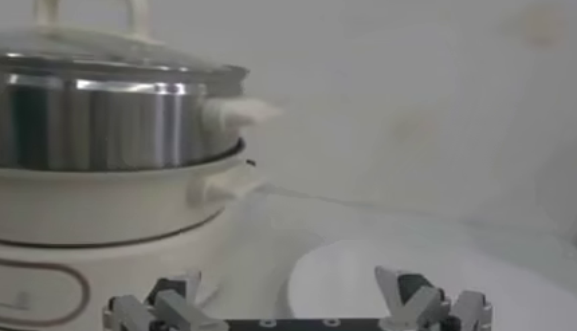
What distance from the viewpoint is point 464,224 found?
73.4 centimetres

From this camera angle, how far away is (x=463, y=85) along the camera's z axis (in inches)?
27.86

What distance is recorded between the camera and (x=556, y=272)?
1.954 ft

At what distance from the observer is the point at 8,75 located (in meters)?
0.270

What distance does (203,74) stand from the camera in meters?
0.343

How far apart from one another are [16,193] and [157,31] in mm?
535

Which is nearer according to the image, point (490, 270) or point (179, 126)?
point (179, 126)

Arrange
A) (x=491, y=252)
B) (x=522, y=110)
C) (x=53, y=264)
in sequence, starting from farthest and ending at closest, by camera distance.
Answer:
(x=522, y=110), (x=491, y=252), (x=53, y=264)

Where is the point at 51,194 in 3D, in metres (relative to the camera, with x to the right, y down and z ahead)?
(-0.161, 0.020, 0.292)

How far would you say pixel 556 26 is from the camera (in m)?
0.673

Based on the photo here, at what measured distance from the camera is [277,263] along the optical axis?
52.3 centimetres

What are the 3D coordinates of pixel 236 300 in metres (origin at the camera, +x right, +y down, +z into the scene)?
(-0.052, 0.135, 0.434)

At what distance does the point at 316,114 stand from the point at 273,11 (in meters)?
0.182

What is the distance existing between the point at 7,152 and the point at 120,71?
90 millimetres

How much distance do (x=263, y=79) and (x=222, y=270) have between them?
403mm

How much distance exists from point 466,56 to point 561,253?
1.074 ft

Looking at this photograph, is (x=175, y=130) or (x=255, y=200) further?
(x=255, y=200)

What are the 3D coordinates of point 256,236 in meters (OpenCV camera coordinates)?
(-0.043, 0.095, 0.590)

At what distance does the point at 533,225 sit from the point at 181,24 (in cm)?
67.7

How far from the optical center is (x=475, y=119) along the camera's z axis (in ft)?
2.352

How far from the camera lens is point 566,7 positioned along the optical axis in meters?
0.666

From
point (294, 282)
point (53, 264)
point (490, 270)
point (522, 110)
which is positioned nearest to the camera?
point (53, 264)
